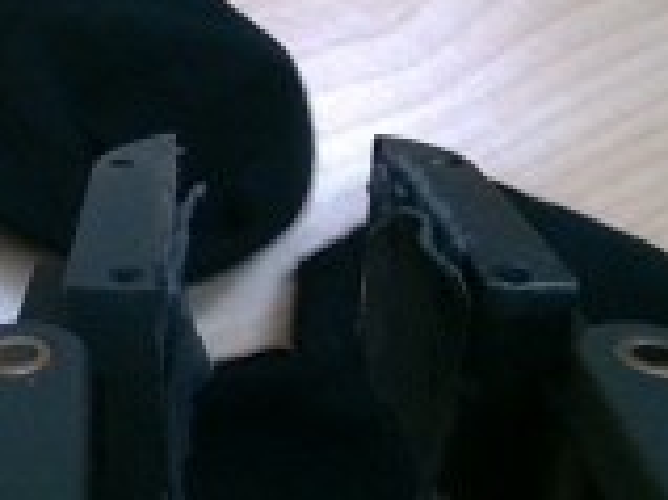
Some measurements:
1. What is the distance between the camera and point (628, 275)? Answer in a sentence.
Along the camera's viewing axis, point (628, 275) is 0.203m out.
2. What is the distance between the camera and point (430, 18)? Answer in a sentence.
Along the camera's viewing axis, point (430, 18) is 0.220m out.
3. What is the distance between the camera and point (69, 489)? Answer in a sentence.
Along the camera's viewing axis, point (69, 489) is 0.059m out.
